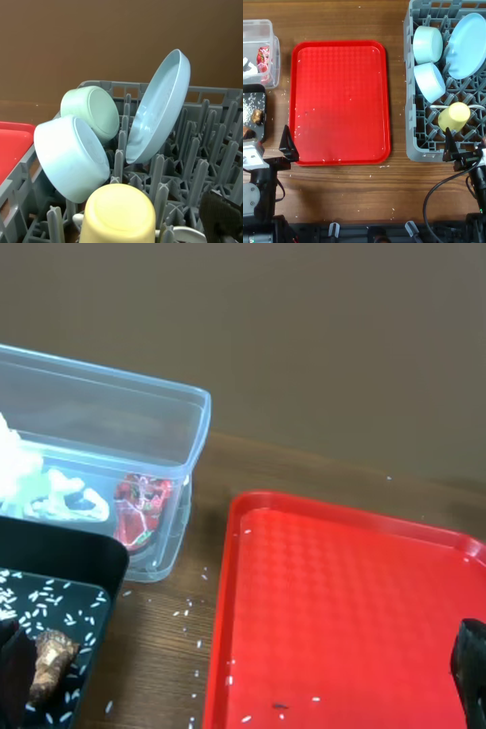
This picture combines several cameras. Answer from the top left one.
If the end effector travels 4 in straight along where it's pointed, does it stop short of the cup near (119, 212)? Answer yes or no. no
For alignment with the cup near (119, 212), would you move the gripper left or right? right
